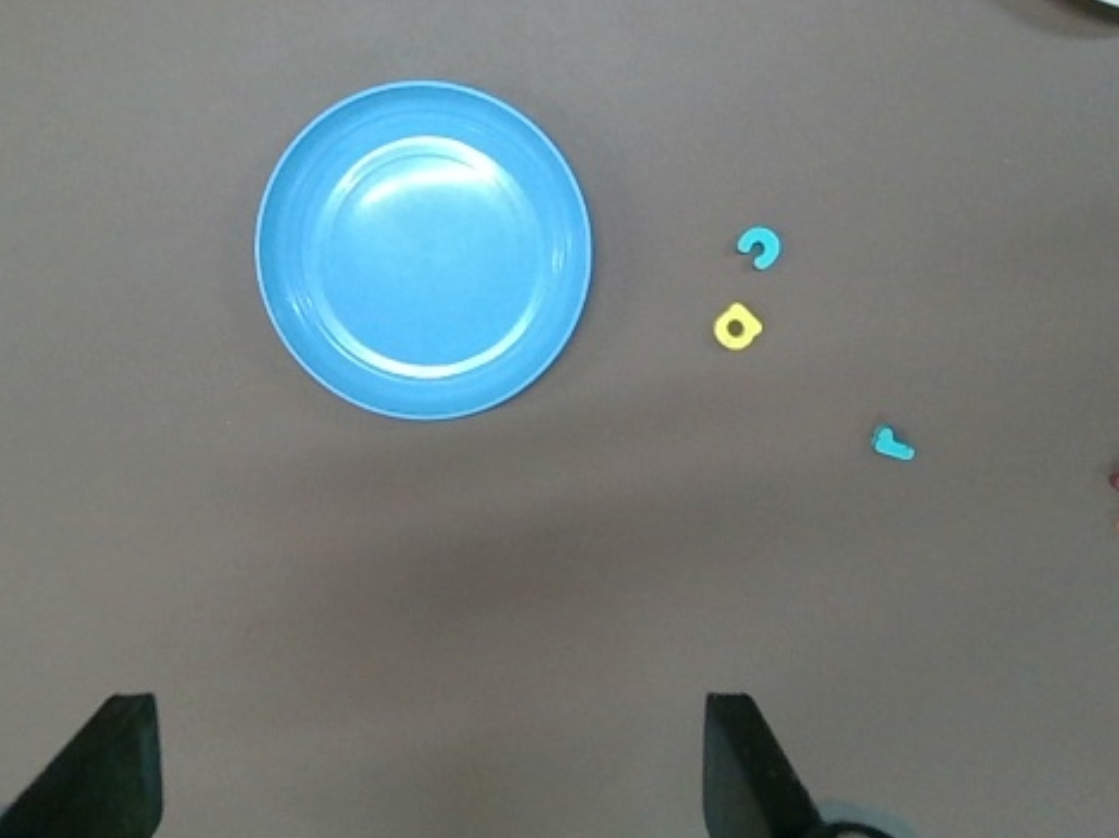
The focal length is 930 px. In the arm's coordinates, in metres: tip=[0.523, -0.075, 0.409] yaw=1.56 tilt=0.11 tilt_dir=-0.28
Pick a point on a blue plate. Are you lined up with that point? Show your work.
Blue plate: pixel (424, 229)
Going straight down, the gripper lands at: (495, 338)
Offset right in the picture: about -0.043 m
Offset up in the picture: about 0.066 m
Picture right, in the arm's axes = (cos(yaw), sin(yaw)) = (cos(1.56), sin(1.56)) = (0.011, 1.000)
Picture up, in the arm's axes = (-sin(yaw), cos(yaw)) = (-1.000, 0.011)
Move = offset right * picture right + offset up * picture up = -0.043 * (0.011, 1.000) + 0.066 * (-1.000, 0.011) = (-0.066, -0.042) m
New position = tip + move = (0.523, -0.075) + (-0.066, -0.042) = (0.457, -0.117) m
Distance to move = sqrt((-0.066)^2 + (-0.042)^2) = 0.078 m
Lined up (within 0.02 m)? 0.078 >= 0.02, so no
